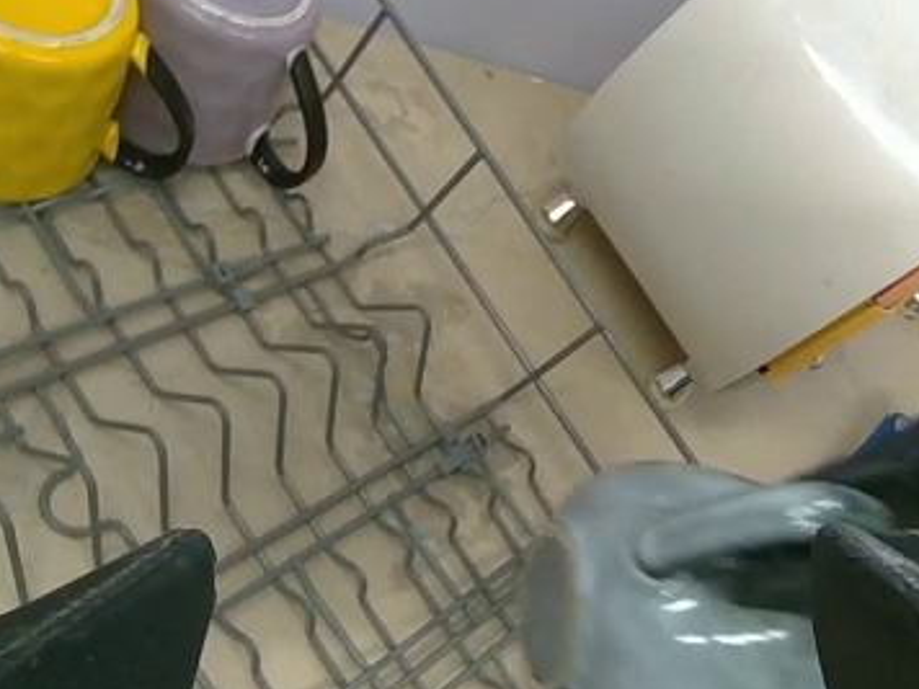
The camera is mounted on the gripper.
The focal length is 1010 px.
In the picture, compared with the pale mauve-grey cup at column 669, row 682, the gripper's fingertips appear higher.
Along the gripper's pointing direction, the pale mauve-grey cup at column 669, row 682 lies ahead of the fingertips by 4.2 cm.
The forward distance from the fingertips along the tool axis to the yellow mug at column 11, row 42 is 24.5 cm.
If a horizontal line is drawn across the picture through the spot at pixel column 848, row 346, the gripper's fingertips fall below it.
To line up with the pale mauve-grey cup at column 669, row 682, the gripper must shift right.
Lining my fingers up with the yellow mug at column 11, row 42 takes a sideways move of 18.6 cm to the left.
